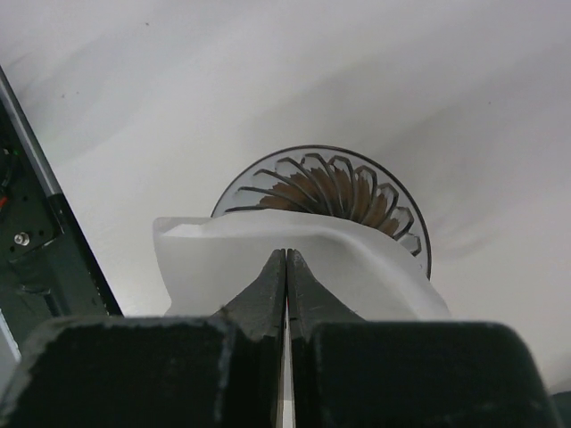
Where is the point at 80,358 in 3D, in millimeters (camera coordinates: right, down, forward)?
(-20, 14, 33)

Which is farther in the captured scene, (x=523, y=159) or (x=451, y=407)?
(x=523, y=159)

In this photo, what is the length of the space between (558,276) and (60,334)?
0.370 meters

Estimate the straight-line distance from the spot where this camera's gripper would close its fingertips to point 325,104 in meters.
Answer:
0.212

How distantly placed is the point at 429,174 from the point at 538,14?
0.517 feet

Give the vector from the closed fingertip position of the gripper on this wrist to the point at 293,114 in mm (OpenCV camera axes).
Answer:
(4, -112, 177)

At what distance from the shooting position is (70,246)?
365 mm

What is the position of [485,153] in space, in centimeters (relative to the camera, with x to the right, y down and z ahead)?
(17.1, -5.5, 30.2)

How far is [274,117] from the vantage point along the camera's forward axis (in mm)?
329

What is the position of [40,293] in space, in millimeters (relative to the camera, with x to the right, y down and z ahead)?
(-268, 83, 372)

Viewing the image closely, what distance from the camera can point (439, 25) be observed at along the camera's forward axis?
11.90 inches

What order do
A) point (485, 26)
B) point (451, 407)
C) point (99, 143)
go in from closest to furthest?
point (451, 407) → point (485, 26) → point (99, 143)

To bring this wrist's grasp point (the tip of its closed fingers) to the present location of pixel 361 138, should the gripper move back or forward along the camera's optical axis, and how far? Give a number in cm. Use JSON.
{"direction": "forward", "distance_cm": 16.8}

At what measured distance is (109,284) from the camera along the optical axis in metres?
0.365

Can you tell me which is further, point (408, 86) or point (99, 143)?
point (99, 143)

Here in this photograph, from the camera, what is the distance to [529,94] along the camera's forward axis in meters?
0.294

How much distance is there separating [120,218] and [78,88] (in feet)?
0.468

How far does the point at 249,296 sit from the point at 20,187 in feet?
1.268

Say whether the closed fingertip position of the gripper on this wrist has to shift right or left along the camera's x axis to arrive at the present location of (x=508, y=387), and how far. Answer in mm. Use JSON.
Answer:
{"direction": "right", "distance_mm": 21}

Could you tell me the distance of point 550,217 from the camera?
0.297m

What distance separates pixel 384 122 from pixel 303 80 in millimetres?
84

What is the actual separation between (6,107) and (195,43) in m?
0.217

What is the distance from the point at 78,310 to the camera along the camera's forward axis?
36.8 cm

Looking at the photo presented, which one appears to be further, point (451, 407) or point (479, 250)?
point (479, 250)

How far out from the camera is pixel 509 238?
0.303m

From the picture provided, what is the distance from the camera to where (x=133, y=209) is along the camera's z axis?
356 mm

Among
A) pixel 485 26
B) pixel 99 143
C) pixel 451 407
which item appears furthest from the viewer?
pixel 99 143
